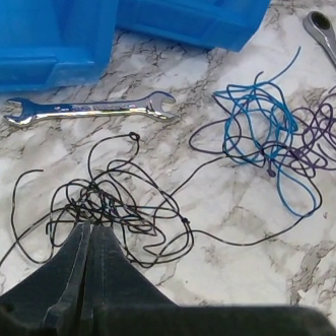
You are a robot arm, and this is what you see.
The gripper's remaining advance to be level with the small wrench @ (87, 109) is 17.8 cm.
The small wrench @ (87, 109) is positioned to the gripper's left.
